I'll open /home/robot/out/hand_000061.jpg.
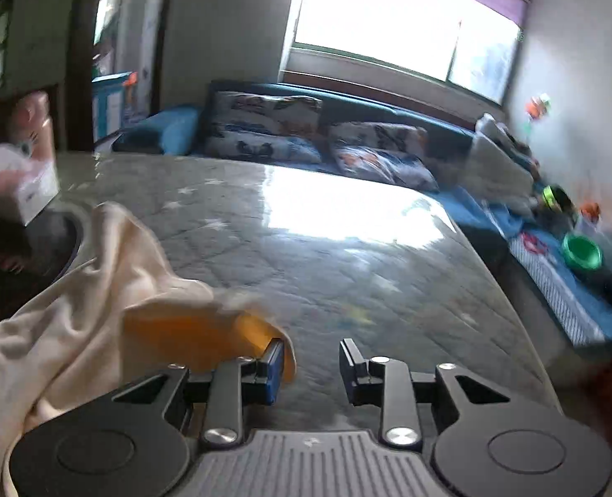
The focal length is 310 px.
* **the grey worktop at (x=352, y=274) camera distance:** 29.7 cm
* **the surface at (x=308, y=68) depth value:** 218.1 cm
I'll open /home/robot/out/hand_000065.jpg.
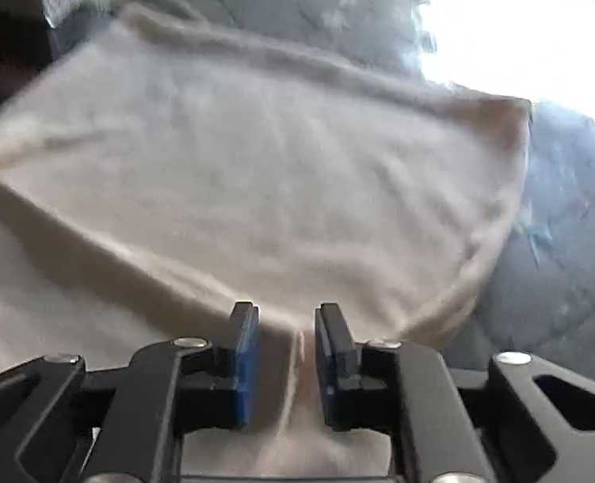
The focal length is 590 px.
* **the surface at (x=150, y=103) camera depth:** 31.6 cm
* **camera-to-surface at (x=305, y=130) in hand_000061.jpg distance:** 166.3 cm
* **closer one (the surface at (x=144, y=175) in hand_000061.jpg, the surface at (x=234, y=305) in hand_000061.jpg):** the surface at (x=234, y=305) in hand_000061.jpg
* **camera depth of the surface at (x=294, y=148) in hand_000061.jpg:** 155.7 cm
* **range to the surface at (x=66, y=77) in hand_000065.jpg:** 33.1 cm
